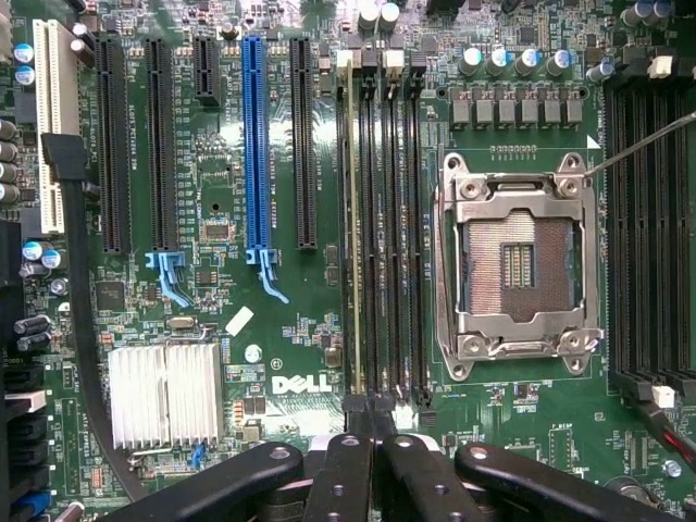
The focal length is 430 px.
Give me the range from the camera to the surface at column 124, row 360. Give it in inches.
The distance between the lens and the surface at column 124, row 360 is 6.9 inches.
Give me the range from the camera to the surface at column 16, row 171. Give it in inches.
The distance between the lens and the surface at column 16, row 171 is 7.2 inches.
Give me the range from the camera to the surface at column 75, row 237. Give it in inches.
The distance between the lens and the surface at column 75, row 237 is 6.8 inches.
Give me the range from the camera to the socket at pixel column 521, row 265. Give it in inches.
The distance between the lens and the socket at pixel column 521, row 265 is 7.6 inches.
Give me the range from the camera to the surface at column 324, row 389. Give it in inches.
The distance between the lens and the surface at column 324, row 389 is 7.6 inches.
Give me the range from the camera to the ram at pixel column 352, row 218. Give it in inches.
The distance between the lens and the ram at pixel column 352, row 218 is 7.4 inches.
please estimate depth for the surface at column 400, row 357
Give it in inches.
The surface at column 400, row 357 sits 7.5 inches from the camera.
